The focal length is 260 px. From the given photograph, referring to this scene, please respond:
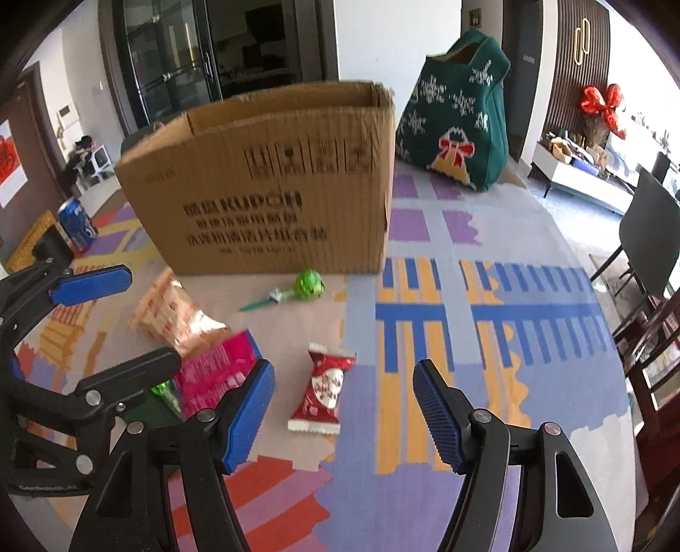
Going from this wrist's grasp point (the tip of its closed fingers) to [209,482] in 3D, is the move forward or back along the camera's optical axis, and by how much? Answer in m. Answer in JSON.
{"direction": "back", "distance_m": 0.084}

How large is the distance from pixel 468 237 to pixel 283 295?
0.210 m

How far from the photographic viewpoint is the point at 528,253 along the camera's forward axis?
0.252 meters

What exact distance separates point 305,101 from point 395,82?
116.3 centimetres

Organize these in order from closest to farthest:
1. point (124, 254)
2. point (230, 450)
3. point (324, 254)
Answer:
point (230, 450) < point (324, 254) < point (124, 254)

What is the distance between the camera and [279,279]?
244mm

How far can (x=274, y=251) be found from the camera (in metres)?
0.219

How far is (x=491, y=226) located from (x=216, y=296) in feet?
1.061

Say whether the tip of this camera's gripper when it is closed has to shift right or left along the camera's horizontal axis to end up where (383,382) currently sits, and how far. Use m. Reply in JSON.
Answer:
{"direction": "right", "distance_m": 0.028}

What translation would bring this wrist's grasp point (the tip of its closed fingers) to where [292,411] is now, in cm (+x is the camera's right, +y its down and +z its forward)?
(-3.8, 4.9, 4.2)

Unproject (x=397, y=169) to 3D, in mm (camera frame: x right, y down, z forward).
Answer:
(83, -190, 369)

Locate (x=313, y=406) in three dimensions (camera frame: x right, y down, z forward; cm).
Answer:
(-2.0, 7.3, 15.6)

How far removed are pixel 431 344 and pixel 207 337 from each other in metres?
0.183

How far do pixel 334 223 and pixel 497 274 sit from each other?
17.3 cm

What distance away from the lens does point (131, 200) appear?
0.165 metres

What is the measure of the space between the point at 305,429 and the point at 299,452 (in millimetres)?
18

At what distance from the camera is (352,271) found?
23.8 centimetres

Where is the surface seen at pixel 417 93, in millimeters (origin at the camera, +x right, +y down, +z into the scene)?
(99, -269, 268)

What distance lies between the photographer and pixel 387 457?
0.487 ft

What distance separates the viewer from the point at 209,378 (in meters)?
0.170

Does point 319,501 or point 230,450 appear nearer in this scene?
point 230,450

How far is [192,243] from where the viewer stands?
0.697 feet

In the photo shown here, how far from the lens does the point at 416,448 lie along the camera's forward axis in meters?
0.150

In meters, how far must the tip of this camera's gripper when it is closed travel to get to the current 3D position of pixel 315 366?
0.052

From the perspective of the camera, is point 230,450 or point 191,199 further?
point 191,199

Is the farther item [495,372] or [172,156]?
[495,372]

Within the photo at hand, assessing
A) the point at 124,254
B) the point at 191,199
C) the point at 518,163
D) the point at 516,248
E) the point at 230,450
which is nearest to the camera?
the point at 230,450
